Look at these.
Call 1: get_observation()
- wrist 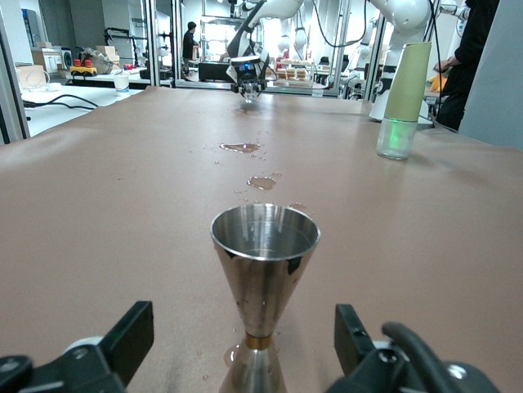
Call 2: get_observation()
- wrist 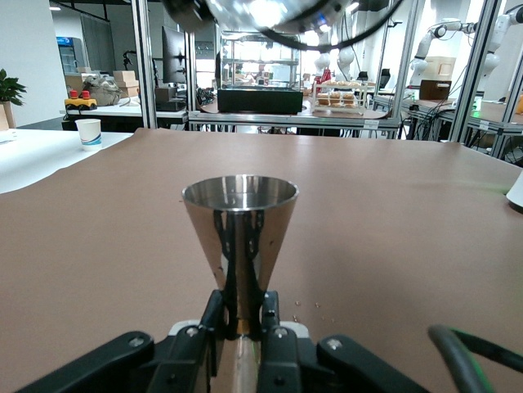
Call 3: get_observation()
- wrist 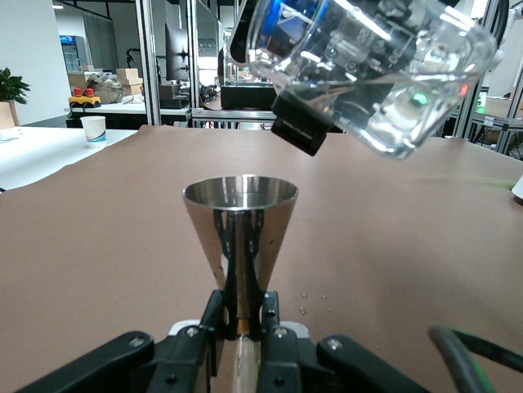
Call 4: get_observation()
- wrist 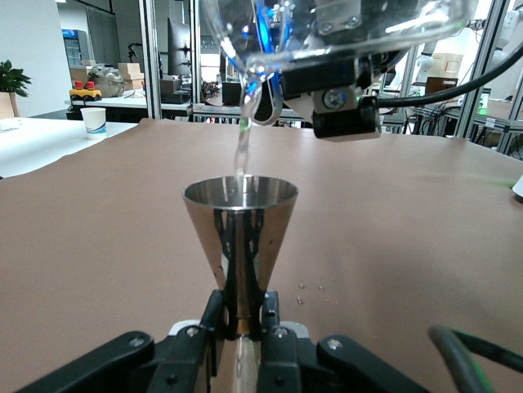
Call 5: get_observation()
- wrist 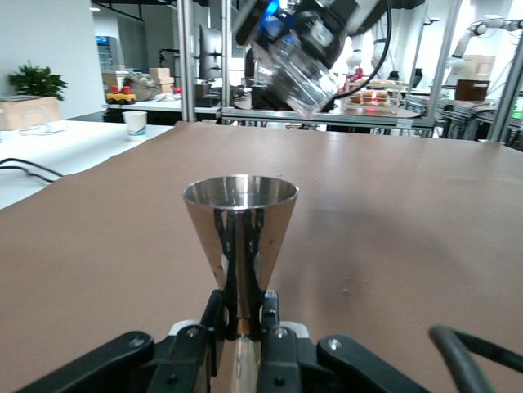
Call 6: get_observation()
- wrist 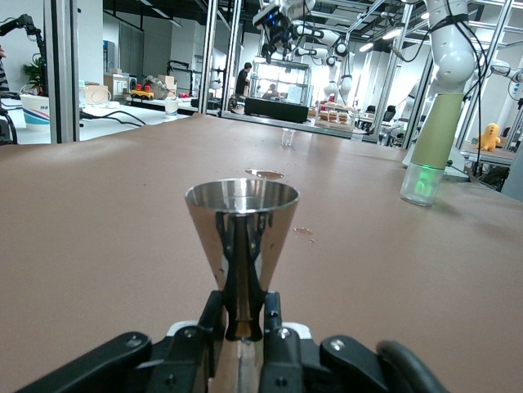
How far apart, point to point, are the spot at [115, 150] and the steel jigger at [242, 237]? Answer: Best guess: 70.5 centimeters.
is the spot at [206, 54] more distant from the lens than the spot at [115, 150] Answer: yes
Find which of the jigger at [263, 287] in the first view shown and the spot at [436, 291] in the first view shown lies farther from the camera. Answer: The spot at [436, 291] in the first view shown is the farther one.
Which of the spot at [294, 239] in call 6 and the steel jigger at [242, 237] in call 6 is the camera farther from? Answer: The spot at [294, 239] in call 6 is the more distant one.
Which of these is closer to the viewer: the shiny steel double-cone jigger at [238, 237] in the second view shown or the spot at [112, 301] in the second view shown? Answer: The shiny steel double-cone jigger at [238, 237] in the second view shown is the nearer one.
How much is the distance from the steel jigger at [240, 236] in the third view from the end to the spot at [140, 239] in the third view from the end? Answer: Around 32.9 centimeters, point to point.
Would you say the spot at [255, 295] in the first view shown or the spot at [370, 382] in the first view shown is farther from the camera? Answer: I'd go with the spot at [255, 295] in the first view shown.
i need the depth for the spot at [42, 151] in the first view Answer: Its depth is about 57.7 centimeters.
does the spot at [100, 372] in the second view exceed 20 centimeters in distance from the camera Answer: no
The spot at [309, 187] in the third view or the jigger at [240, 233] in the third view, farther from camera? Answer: Farther: the spot at [309, 187] in the third view
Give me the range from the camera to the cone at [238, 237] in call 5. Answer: It's 11.0 centimeters away.
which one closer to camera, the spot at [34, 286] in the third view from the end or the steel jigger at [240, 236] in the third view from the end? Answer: It looks like the steel jigger at [240, 236] in the third view from the end is nearer.
